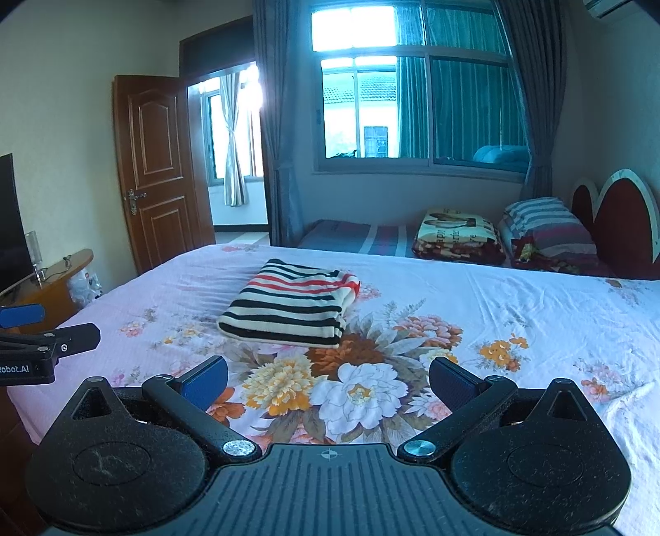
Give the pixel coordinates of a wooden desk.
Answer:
[54, 284]

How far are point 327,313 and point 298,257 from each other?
0.46m

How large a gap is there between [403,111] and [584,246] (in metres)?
1.54

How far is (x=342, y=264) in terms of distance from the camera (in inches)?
32.32

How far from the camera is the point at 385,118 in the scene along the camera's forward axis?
203.8cm

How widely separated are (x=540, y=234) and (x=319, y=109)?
1.70 metres

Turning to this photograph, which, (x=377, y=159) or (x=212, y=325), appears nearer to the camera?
(x=212, y=325)

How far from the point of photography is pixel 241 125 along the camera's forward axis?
362.6 centimetres

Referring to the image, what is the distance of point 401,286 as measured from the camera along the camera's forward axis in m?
0.62

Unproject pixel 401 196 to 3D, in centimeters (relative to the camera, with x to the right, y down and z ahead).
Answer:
(48.4, -62.1, 207.3)

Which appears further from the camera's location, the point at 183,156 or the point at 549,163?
the point at 183,156

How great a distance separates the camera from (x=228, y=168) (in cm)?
370.7

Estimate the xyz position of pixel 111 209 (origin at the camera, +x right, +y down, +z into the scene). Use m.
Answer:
(-1.593, -0.540, 1.727)

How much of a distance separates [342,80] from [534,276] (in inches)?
81.13

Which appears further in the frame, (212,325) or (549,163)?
(549,163)

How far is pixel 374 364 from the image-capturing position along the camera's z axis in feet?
1.29

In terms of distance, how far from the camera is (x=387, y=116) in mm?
2027

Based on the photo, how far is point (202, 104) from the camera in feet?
10.75
